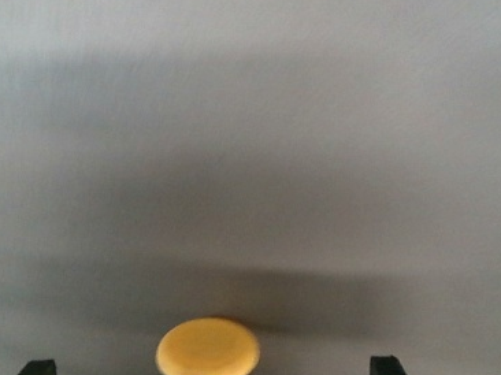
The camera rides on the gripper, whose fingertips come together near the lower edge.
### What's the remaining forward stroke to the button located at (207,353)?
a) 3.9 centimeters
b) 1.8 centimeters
a

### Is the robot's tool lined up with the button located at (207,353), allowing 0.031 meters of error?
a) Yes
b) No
a

